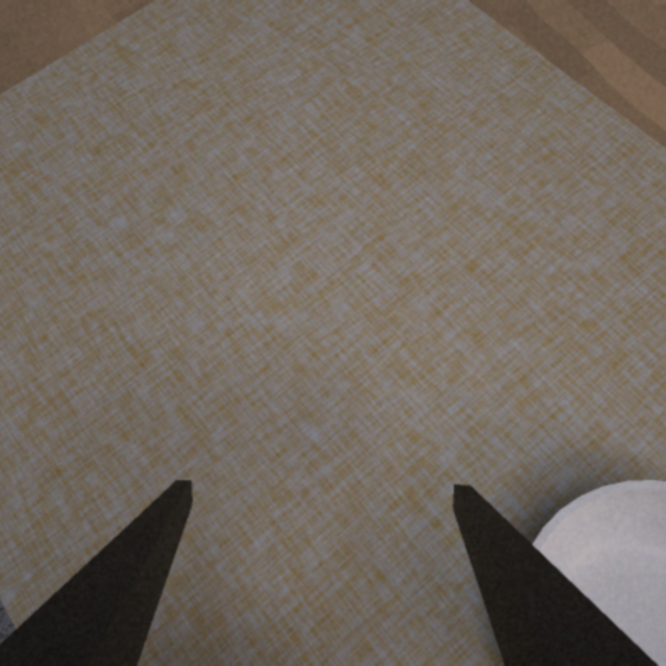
**Question:** In the hand cam, gripper up or down to aim squarely at the spot at (247, 89)?
**Answer:** Up from the camera's view.

**Question:** In the hand cam, gripper up or down to aim squarely at the spot at (529, 86)?
**Answer:** Up from the camera's view.

**Question:** Tell me the sideways distance I'd have to cover to line up with the spot at (446, 389).
**Answer:** Looks like 55 mm to the right.

**Question:** Would the gripper have to move left or right to meet the spot at (247, 89)?
**Answer:** It's left for the spot at (247, 89).

**Question:** What is the remaining forward travel for the fingers to reach the spot at (446, 389)?
**Answer:** Roughly 98 mm.

**Question:** hmm, the spot at (529, 86)... left of my hand or right?
**Answer:** I'm going with right.

